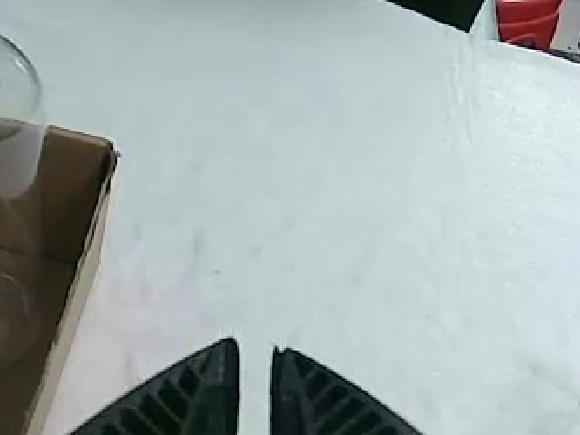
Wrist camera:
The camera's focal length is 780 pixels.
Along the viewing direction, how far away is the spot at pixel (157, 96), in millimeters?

337

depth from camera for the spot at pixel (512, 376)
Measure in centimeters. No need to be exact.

27

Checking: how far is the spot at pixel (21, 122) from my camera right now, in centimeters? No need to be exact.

18

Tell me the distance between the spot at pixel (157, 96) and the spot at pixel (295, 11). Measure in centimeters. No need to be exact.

12

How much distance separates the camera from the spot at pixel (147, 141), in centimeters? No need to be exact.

31

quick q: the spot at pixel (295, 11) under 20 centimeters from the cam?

no

